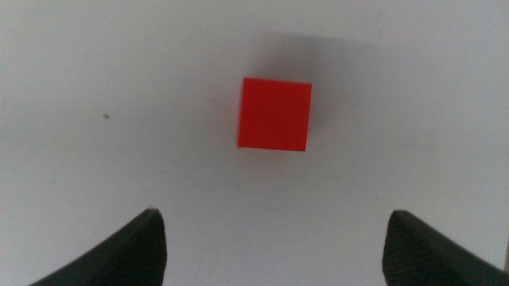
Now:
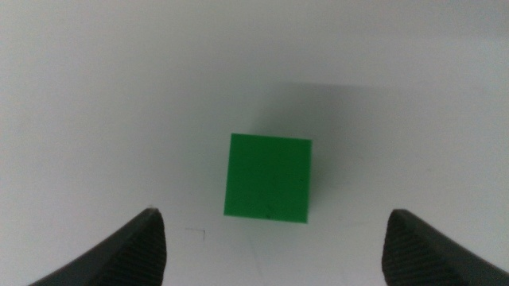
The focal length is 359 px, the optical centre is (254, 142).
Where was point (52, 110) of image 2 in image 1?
out of view
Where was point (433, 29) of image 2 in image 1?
out of view
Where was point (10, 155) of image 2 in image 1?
out of view
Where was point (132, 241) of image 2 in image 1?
on the gripper
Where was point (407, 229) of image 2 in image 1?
on the gripper
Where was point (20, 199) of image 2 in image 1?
out of view
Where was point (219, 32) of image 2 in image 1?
out of view
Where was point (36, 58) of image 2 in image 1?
out of view
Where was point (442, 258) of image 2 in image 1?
on the gripper
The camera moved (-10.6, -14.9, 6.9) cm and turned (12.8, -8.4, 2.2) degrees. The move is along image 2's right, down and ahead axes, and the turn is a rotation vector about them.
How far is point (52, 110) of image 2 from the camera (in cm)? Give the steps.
In image 1: out of view, so can't triangulate
Estimated depth ≈ 27.1 cm
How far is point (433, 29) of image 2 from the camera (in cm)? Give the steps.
In image 1: out of view, so can't triangulate
Estimated depth ≈ 26.4 cm
